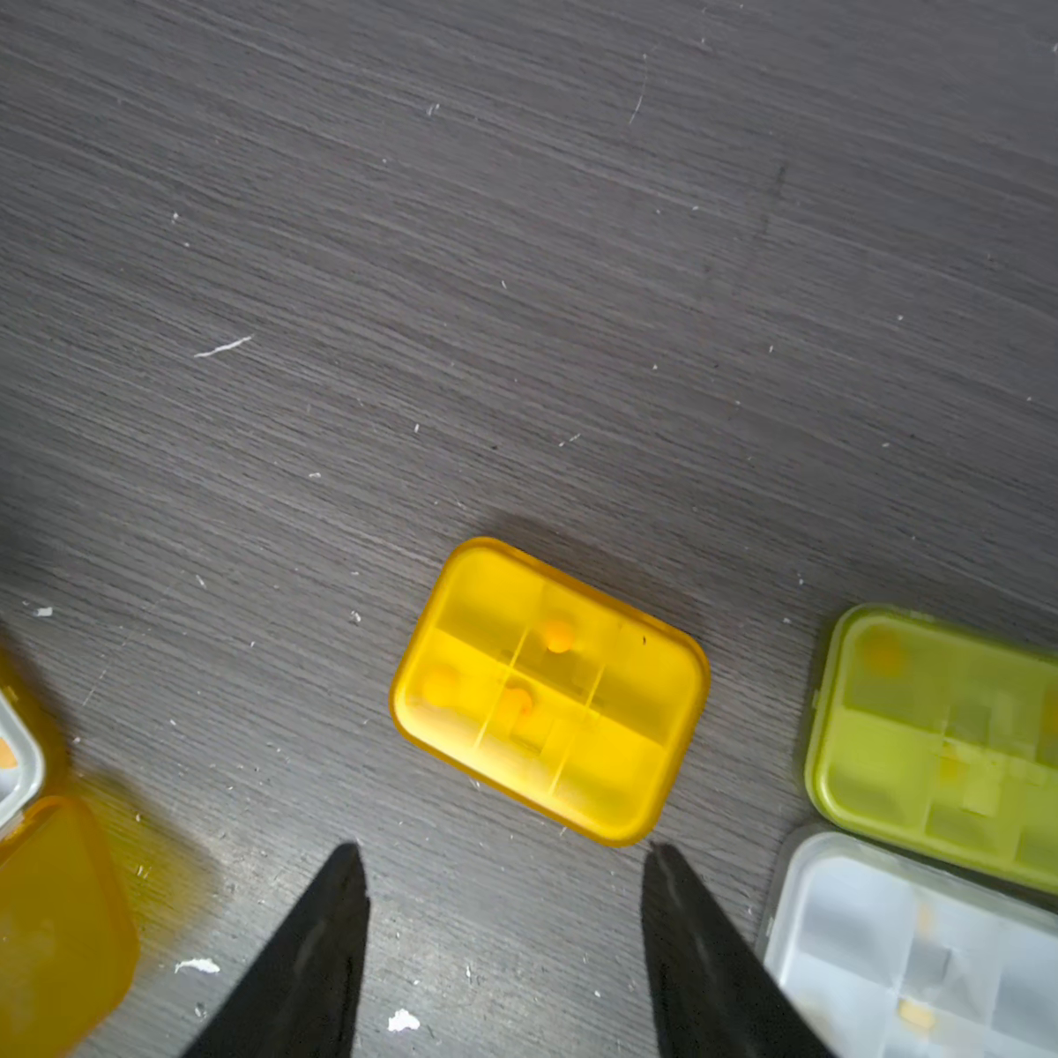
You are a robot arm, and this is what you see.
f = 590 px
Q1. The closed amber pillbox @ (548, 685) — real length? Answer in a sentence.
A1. The longest visible dimension of the closed amber pillbox @ (548, 685) is 9.7 cm.

